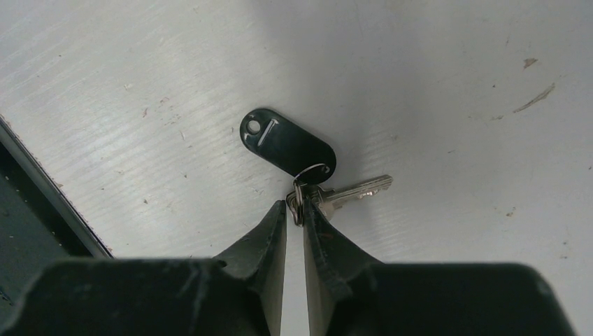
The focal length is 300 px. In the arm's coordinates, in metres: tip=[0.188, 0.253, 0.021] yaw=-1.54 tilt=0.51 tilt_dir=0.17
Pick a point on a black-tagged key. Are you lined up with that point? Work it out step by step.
Black-tagged key: pixel (282, 143)
Spot straight below the gripper: (294, 203)
Error right in the picture ≈ -0.006 m
Error up in the picture ≈ 0.031 m
Picture right, in the arm's axes = (cos(yaw), sin(yaw)) = (cos(-1.54), sin(-1.54)) = (0.031, -1.000)
Picture up, in the arm's axes = (-sin(yaw), cos(yaw)) = (1.000, 0.031)
Move = error right × picture right + error up × picture up = -0.006 × (0.031, -1.000) + 0.031 × (1.000, 0.031) = (0.031, 0.007) m
New position = tip + move = (0.188, 0.253) + (0.031, 0.007) = (0.219, 0.260) m
Distance to move = √(0.031² + 0.007²) = 0.032 m
Lined up (within 0.02 m)? 0.032 ≥ 0.02, so no
